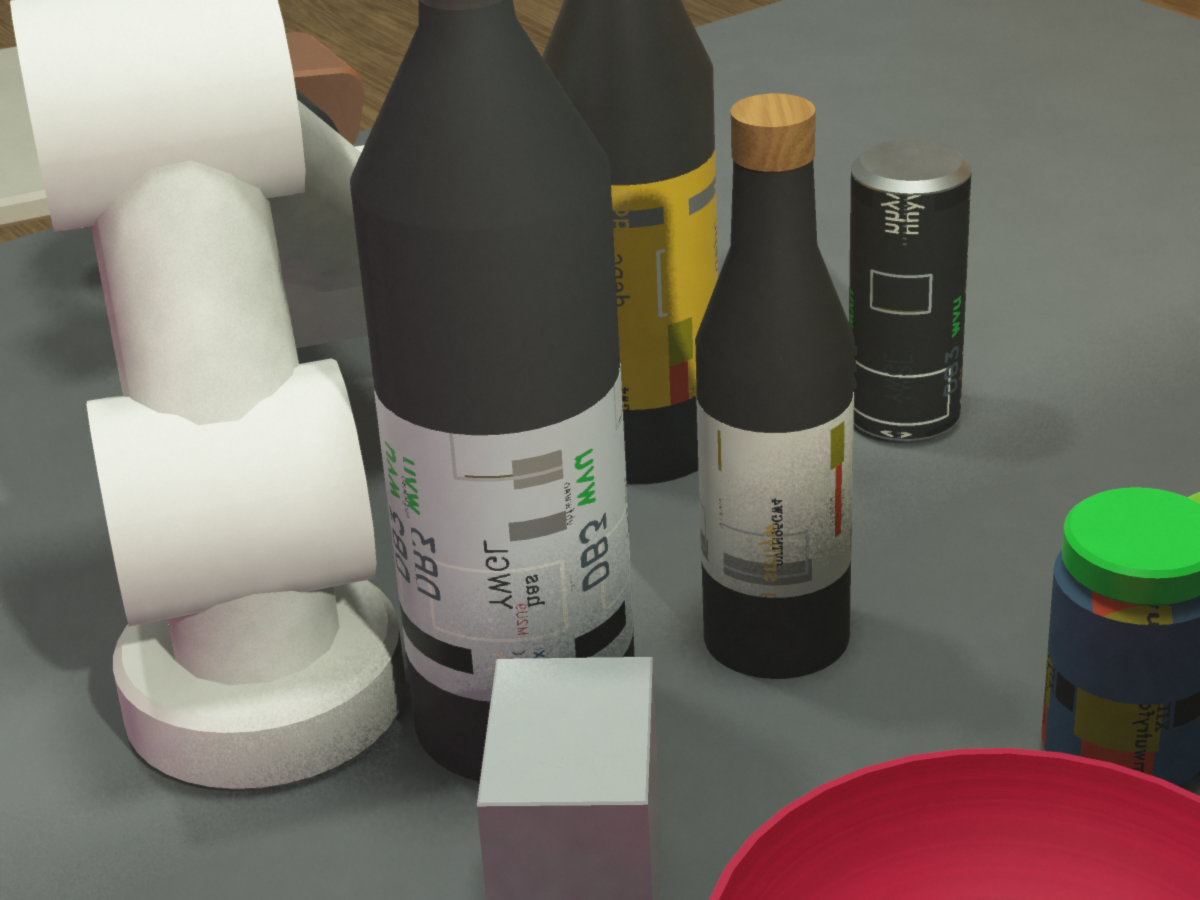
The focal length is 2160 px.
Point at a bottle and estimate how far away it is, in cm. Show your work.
Pixel: (775, 414)
Edge pixels: (696, 386), (853, 386)
Span in pixels = 853 − 696 = 157 px
Real span ≈ 5.9 cm
Distance from the camera = focal length × real span / span in pixels = 2160 × 5.9 / 157 = 81.2 cm
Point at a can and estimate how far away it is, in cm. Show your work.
Pixel: (908, 287)
Edge pixels: (902, 443), (912, 139)
Span in pixels = √((912 − 902)² + (443 − 139)²) = 304 px
Real span ≈ 14.0 cm
Distance from the camera = focal length × real span / span in pixels = 2160 × 14.0 / 304 = 99.5 cm
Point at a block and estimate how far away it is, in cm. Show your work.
Pixel: (571, 781)
Edge pixels: (480, 778), (657, 778)
Span in pixels = 657 − 480 = 177 px
Real span ≈ 5.8 cm
Distance from the camera = focal length × real span / span in pixels = 2160 × 5.8 / 177 = 70.8 cm
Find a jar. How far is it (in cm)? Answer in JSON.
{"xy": [1127, 634], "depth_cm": 74.9}
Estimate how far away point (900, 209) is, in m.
0.94
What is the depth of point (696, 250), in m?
0.94
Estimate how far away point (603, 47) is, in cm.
88.8
